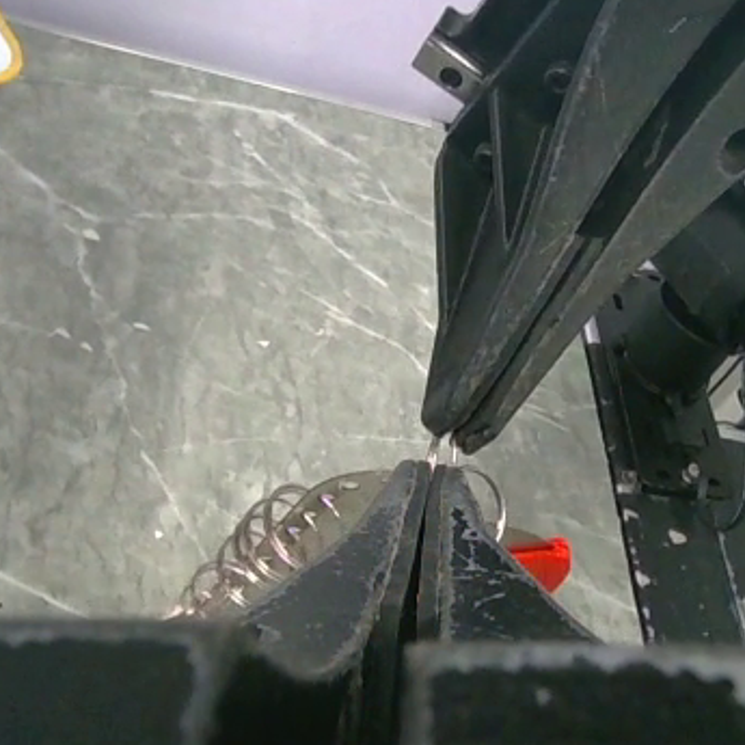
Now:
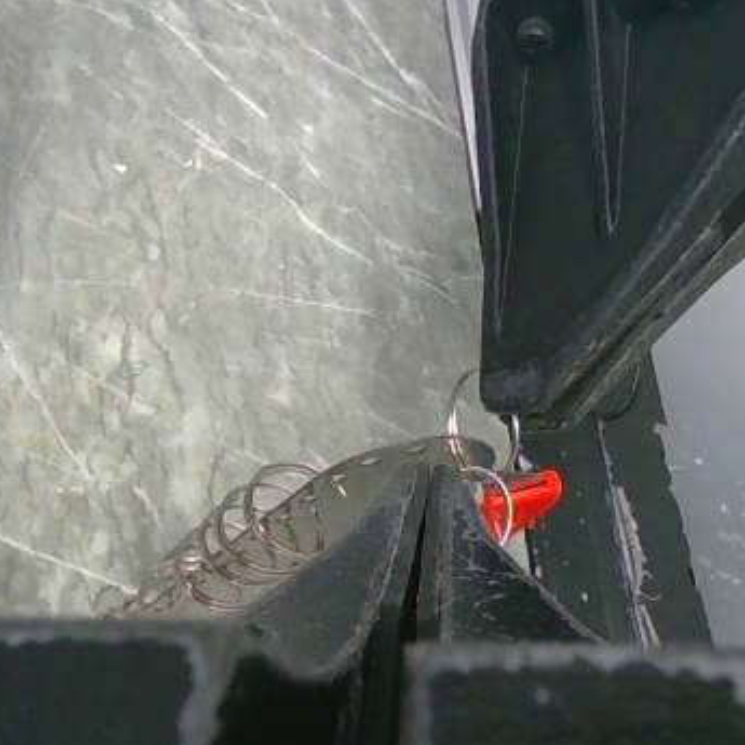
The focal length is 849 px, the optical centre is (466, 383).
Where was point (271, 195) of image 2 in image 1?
[391, 351]
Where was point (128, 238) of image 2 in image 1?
[269, 400]
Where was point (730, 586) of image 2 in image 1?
out of view
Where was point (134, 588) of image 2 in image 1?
hidden
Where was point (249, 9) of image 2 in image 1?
[371, 197]
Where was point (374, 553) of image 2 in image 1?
on the gripper
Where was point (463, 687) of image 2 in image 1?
on the gripper
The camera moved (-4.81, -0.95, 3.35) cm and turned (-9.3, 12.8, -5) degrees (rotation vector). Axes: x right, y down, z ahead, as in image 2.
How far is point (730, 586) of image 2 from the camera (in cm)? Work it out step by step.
Same point in image 1: out of view, so can't triangulate
Depth by eye ~ 49.9 cm
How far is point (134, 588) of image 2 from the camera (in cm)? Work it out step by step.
Same point in image 1: hidden, so can't triangulate
Depth by eye ~ 32.0 cm
